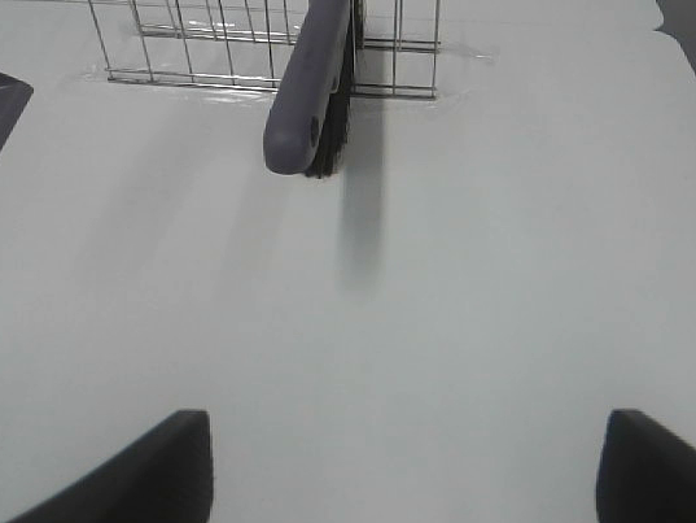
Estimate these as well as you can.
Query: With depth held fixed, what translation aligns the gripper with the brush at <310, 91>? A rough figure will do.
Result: 50mm to the left, then 45mm up
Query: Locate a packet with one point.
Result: I'd need a view that shows the packet, and this one doesn't.
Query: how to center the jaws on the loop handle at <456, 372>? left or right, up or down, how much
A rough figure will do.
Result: I'd need a view that shows the loop handle, and this one doesn't.
